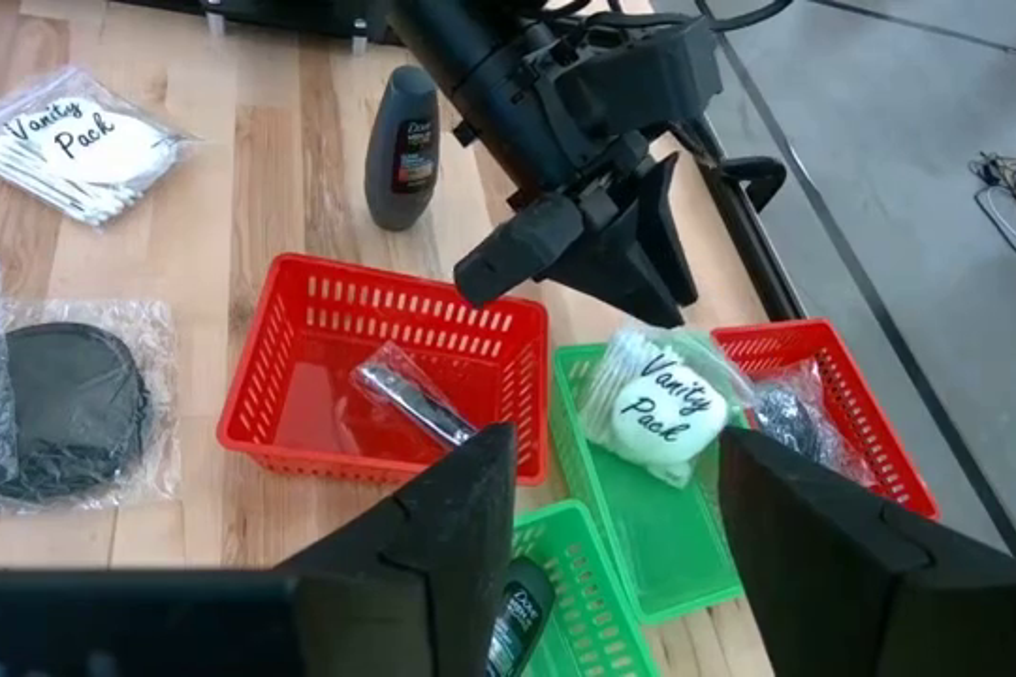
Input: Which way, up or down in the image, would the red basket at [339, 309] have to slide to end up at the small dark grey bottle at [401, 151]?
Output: up
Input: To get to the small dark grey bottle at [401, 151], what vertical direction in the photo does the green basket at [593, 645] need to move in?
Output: up
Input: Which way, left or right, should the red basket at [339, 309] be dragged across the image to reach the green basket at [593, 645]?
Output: right
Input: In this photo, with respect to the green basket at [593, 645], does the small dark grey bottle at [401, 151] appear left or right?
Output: left
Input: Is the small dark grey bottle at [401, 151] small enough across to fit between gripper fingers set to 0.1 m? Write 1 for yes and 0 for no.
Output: 1
